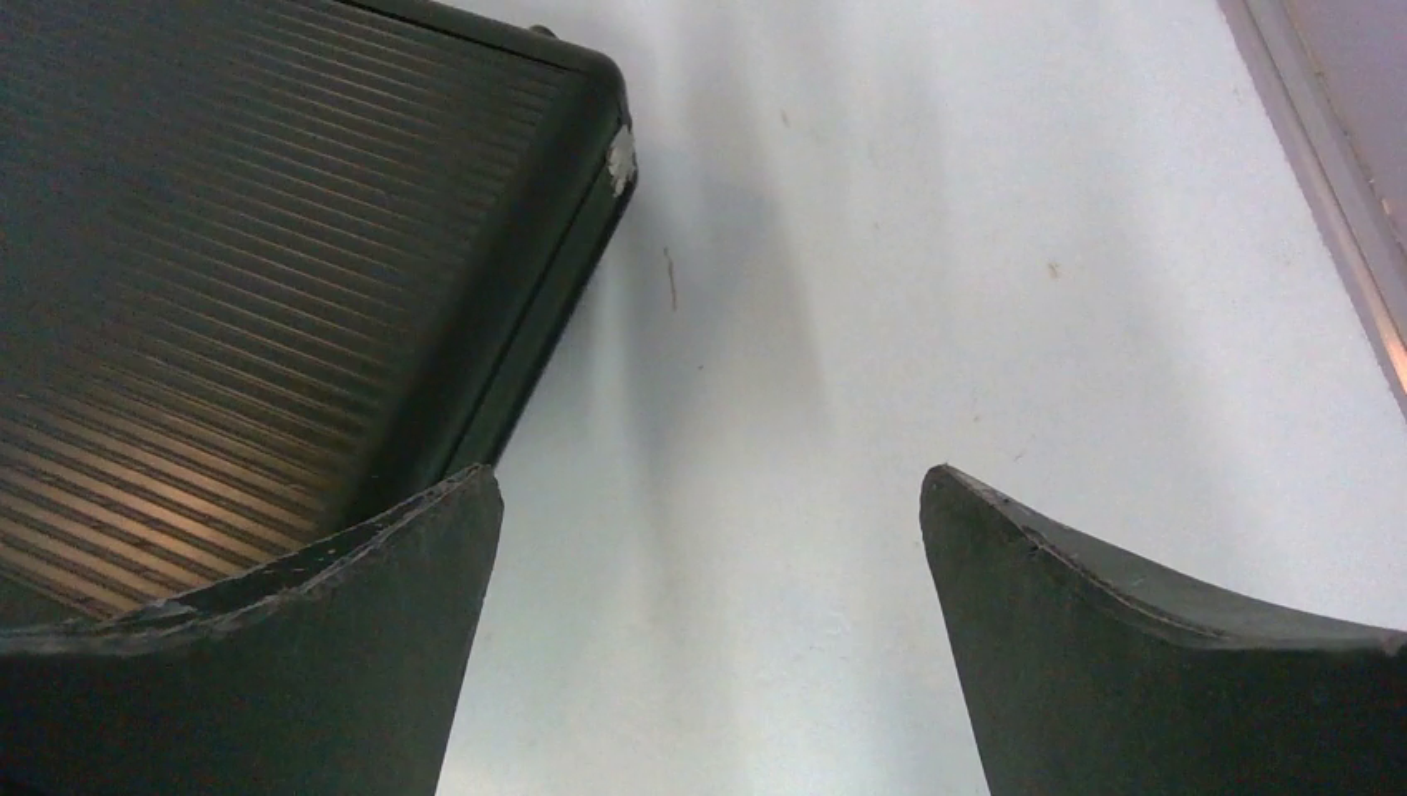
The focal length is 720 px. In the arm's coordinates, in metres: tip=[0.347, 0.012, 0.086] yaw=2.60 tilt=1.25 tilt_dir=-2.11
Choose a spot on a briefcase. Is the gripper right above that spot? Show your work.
Briefcase: at (216, 249)
Spot straight below the gripper: (711, 550)
Error right in the picture ≈ -0.131 m
Error up in the picture ≈ 0.069 m
Picture right, in the arm's axes = (cos(yaw), sin(yaw)) = (cos(2.60), sin(2.60)) = (-0.857, 0.516)
Picture up, in the arm's axes = (-sin(yaw), cos(yaw)) = (-0.516, -0.857)
Move = error right * picture right + error up * picture up = -0.131 * (-0.857, 0.516) + 0.069 * (-0.516, -0.857) = (0.077, -0.127) m
New position = tip + move = (0.347, 0.012) + (0.077, -0.127) = (0.424, -0.115) m
Distance to move = sqrt(0.077^2 + (-0.127)^2) = 0.149 m
Lined up (within 0.02 m)? 0.149 >= 0.02, so no
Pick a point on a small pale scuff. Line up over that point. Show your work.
Small pale scuff: at (619, 158)
Spot straight below the gripper: (711, 550)
Error right in the picture ≈ -0.029 m
Error up in the picture ≈ 0.120 m
Picture right, in the arm's axes = (cos(yaw), sin(yaw)) = (cos(2.60), sin(2.60)) = (-0.857, 0.516)
Picture up, in the arm's axes = (-sin(yaw), cos(yaw)) = (-0.516, -0.857)
Move = error right * picture right + error up * picture up = -0.029 * (-0.857, 0.516) + 0.120 * (-0.516, -0.857) = (-0.037, -0.118) m
New position = tip + move = (0.347, 0.012) + (-0.037, -0.118) = (0.310, -0.106) m
Distance to move = sqrt((-0.037)^2 + (-0.118)^2) = 0.124 m
Lined up before the move (within 0.02 m)? 0.124 >= 0.02, so no
